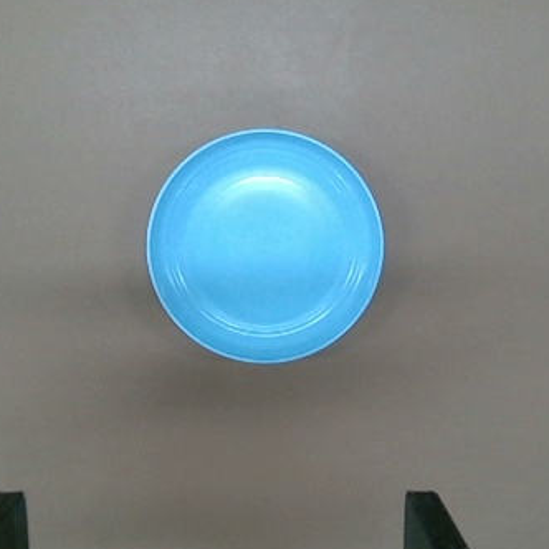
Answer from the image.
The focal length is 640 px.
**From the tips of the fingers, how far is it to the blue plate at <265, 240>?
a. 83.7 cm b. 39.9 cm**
b. 39.9 cm

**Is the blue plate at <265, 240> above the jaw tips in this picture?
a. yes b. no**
a. yes

